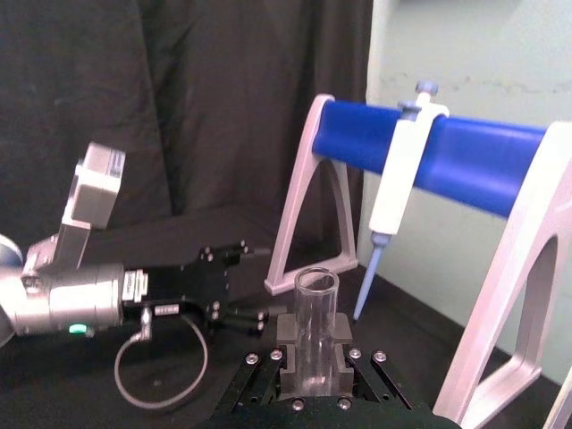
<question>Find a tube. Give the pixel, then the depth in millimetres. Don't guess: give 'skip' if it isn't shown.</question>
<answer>(316, 309), 140 mm</answer>
